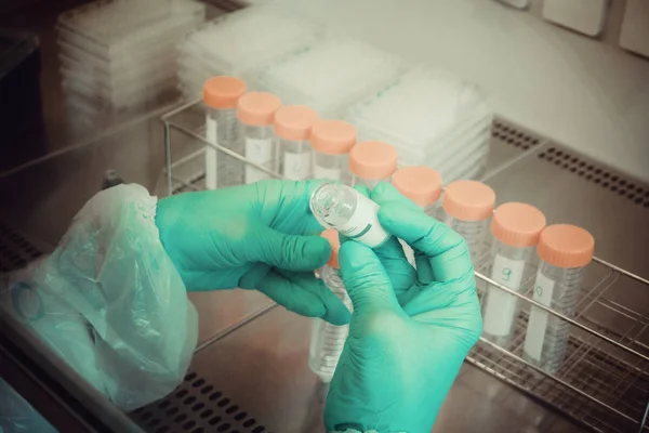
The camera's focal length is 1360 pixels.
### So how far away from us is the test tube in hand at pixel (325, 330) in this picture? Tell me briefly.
That's 88.1cm.

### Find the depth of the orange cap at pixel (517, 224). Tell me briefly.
Somewhere near 85.6cm.

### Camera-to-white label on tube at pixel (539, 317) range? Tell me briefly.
86.8cm, roughly.

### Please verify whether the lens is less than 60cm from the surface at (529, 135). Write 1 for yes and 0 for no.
0

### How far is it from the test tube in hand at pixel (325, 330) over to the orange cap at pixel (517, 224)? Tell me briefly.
Close to 14.2cm.

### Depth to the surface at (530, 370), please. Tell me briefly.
The depth is 88.1cm.

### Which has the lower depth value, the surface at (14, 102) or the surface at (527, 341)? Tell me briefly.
That's the surface at (527, 341).

